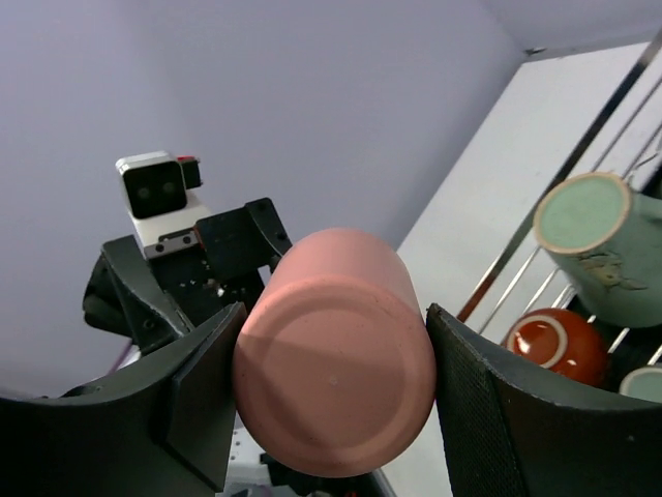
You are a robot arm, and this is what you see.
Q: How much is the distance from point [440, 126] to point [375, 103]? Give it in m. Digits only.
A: 0.144
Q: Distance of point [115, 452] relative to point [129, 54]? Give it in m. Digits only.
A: 0.677
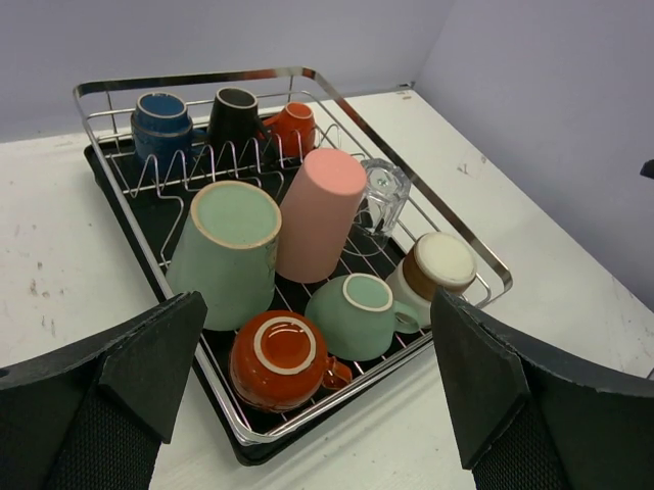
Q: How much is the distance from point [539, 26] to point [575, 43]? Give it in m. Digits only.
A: 0.079
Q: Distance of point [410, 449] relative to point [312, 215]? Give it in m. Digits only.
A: 0.265
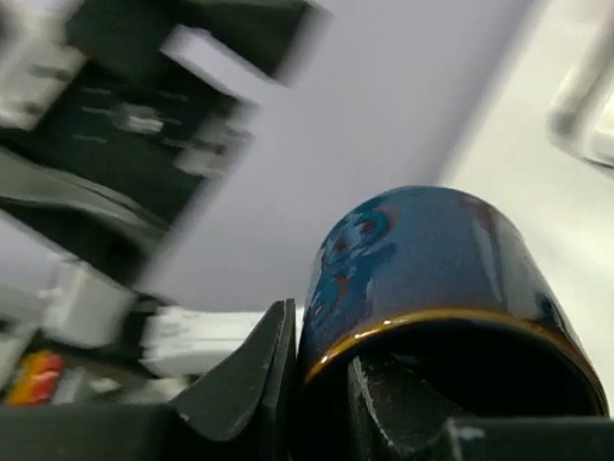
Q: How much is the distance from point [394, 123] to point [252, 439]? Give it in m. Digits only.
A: 0.730
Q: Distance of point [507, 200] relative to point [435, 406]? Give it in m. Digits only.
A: 0.554
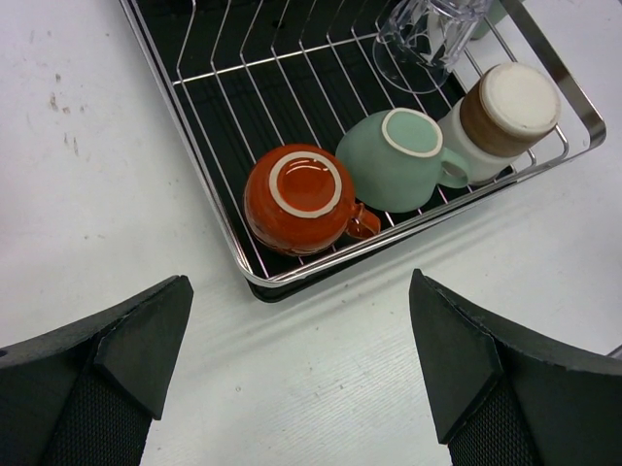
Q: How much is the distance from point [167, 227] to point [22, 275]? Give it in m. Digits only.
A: 0.122
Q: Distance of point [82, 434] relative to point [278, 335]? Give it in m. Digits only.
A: 0.264
